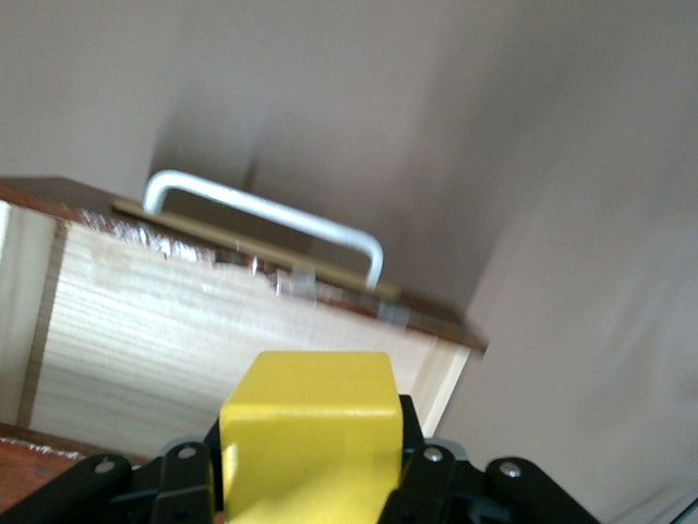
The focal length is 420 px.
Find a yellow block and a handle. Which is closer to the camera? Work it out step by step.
Yellow block: at (311, 420), depth ≈ 11.2 cm
Handle: at (303, 221), depth ≈ 29.5 cm
Compare the depths: 11.2 < 29.5
Answer: yellow block
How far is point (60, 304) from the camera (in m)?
0.342
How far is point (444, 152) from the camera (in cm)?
41.8
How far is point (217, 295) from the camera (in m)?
0.345
